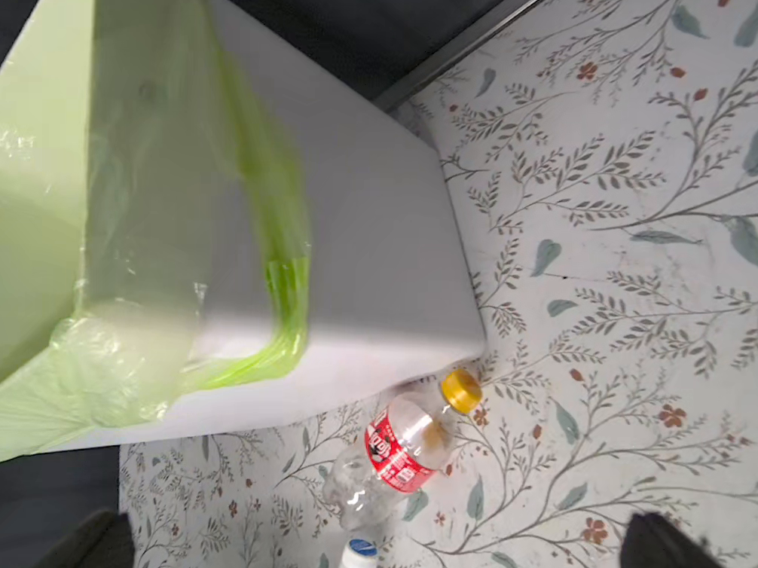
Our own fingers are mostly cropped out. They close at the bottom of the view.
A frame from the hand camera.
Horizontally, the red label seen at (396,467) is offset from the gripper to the right.
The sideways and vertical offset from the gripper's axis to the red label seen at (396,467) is 1.7cm to the right and 22.5cm down.
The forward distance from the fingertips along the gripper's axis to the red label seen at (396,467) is 21.5cm.
